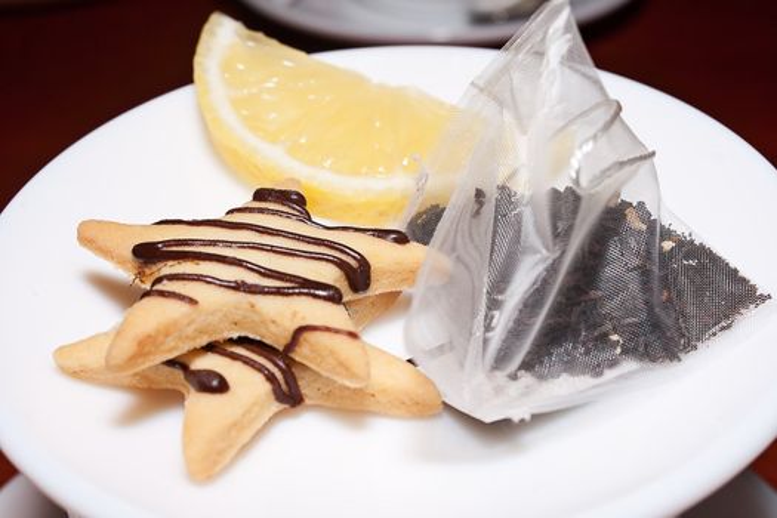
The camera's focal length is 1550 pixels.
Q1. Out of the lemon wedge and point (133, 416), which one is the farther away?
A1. lemon wedge

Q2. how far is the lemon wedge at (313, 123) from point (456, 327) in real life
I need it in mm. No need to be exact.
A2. 65

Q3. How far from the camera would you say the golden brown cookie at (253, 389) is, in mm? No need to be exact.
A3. 206

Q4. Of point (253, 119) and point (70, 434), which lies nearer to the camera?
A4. point (70, 434)

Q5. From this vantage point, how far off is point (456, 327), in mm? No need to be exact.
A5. 213

